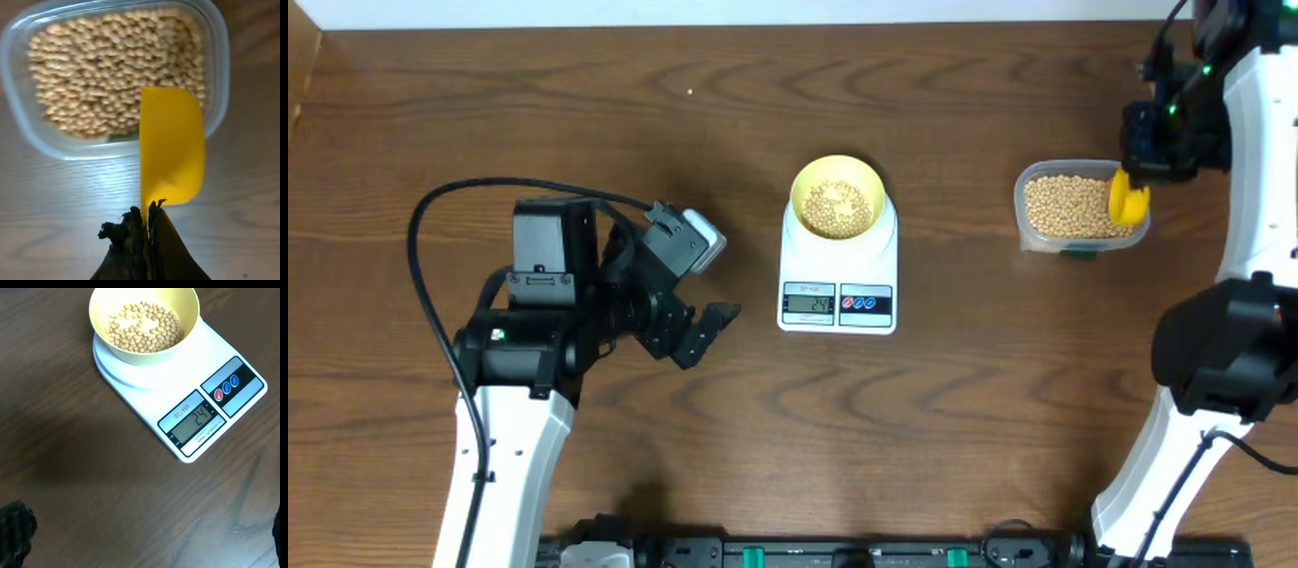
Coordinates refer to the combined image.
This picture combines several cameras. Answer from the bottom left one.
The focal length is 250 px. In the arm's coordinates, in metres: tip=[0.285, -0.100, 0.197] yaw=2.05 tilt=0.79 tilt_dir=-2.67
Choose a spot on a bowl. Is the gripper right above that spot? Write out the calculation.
Bowl: at (138, 356)
Spot straight below the gripper: (153, 516)
Gap right in the image ≈ -0.016 m
Gap up in the image ≈ 0.156 m
Image right, in the arm's axes = (cos(yaw), sin(yaw)) = (cos(2.05), sin(2.05)) = (-0.461, 0.887)
Image up, in the arm's axes = (-sin(yaw), cos(yaw)) = (-0.887, -0.461)
Move = gap right × image right + gap up × image up = -0.016 × (-0.461, 0.887) + 0.156 × (-0.887, -0.461) = (-0.131, -0.086) m
Target = tip + move = (0.285, -0.100) + (-0.131, -0.086) = (0.154, -0.186) m
Length of the move = √((-0.131)² + (-0.086)²) = 0.157 m
Lined up (within 0.02 m)? 0.157 ≥ 0.02, so no
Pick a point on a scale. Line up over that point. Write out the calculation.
Scale: at (216, 404)
Spot straight below the gripper: (153, 516)
Gap right in the image ≈ 0.077 m
Gap up in the image ≈ 0.130 m
Image right, in the arm's axes = (cos(yaw), sin(yaw)) = (cos(2.05), sin(2.05)) = (-0.461, 0.887)
Image up, in the arm's axes = (-sin(yaw), cos(yaw)) = (-0.887, -0.461)
Move = gap right × image right + gap up × image up = 0.077 × (-0.461, 0.887) + 0.130 × (-0.887, -0.461) = (-0.151, 0.008) m
Target = tip + move = (0.285, -0.100) + (-0.151, 0.008) = (0.134, -0.092) m
Length of the move = √((-0.151)² + 0.008²) = 0.151 m
Lined up to begin with (within 0.02 m)? 0.151 ≥ 0.02, so no
